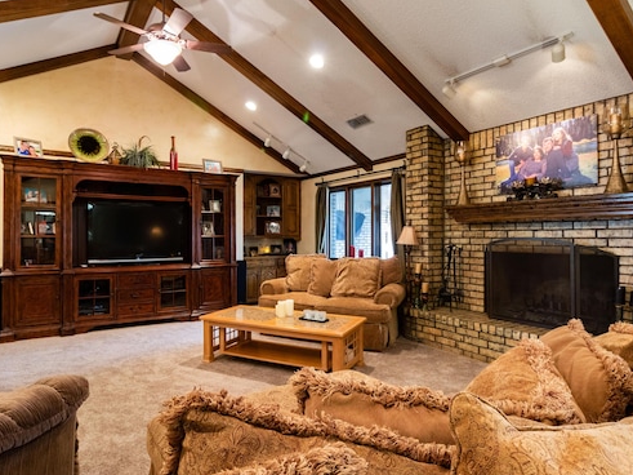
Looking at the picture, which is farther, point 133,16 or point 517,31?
point 133,16

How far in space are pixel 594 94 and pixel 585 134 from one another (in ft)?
1.09

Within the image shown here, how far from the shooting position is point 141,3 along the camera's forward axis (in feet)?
13.3

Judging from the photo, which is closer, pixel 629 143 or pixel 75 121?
pixel 629 143

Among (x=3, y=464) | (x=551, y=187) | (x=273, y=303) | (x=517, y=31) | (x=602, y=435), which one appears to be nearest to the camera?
(x=602, y=435)

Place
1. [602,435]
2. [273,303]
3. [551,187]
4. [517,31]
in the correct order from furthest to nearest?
[273,303]
[551,187]
[517,31]
[602,435]

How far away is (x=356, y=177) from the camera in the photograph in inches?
241

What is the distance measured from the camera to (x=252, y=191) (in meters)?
6.77

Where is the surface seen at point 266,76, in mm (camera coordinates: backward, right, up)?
(-4841, -658, 2061)

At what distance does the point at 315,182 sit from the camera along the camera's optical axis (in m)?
6.92

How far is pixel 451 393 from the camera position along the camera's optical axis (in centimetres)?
301

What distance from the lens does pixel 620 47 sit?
109 inches

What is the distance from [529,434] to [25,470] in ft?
5.57

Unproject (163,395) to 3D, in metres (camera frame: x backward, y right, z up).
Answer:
(-2.77, -1.14, -1.17)

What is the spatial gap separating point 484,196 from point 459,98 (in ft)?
3.58

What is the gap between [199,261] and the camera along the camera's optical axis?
547 cm

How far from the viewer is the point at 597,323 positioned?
345cm

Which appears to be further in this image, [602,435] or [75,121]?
[75,121]

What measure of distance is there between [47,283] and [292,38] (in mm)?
4009

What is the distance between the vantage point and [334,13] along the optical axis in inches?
134

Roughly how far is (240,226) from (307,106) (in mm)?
2280

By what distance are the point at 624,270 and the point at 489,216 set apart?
118 centimetres

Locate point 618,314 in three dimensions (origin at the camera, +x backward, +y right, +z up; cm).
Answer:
(-325, 243, -62)
